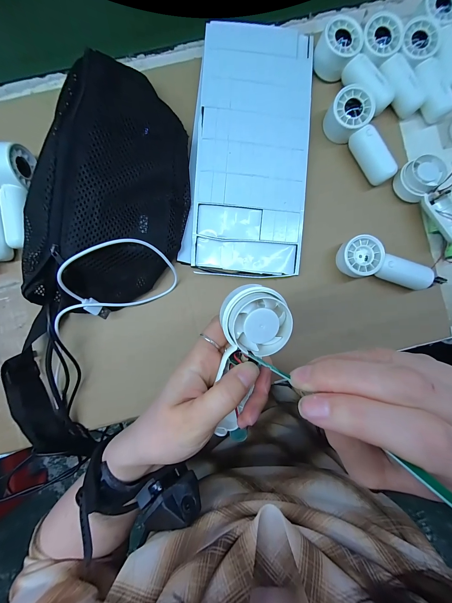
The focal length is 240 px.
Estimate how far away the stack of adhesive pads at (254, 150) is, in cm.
28.7
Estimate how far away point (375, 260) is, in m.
0.27
